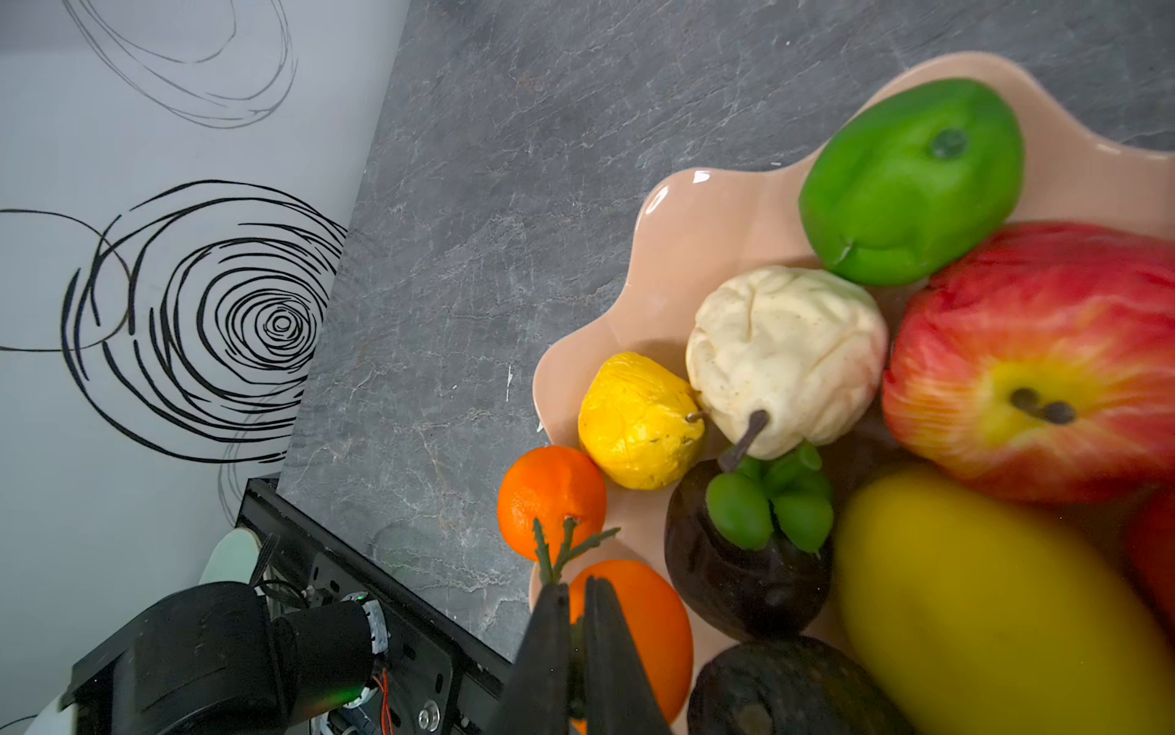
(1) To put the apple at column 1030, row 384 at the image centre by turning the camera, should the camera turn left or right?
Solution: Right
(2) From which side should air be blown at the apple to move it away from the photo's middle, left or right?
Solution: Left
